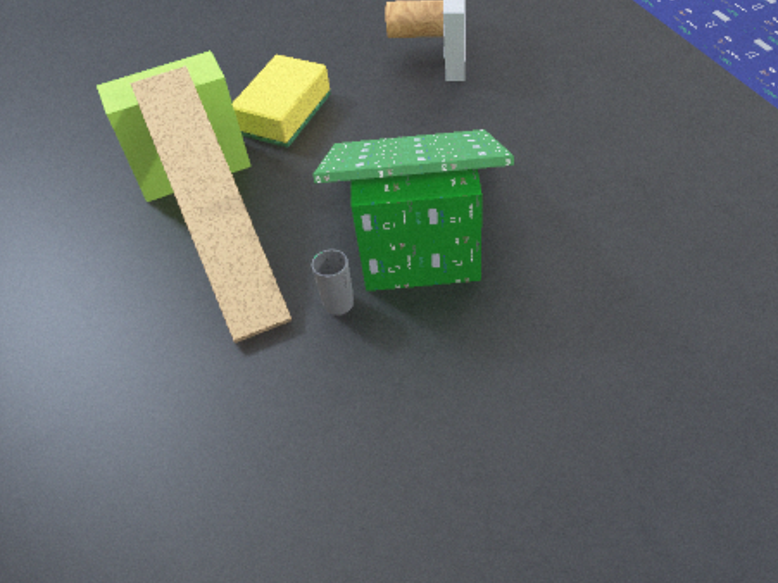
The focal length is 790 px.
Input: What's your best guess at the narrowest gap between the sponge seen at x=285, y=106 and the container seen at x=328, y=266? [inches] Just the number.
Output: 8.4
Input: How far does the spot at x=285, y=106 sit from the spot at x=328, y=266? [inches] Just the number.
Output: 9.2
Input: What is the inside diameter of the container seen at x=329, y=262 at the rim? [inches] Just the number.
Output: 1.1
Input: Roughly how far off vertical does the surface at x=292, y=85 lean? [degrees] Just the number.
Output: 90
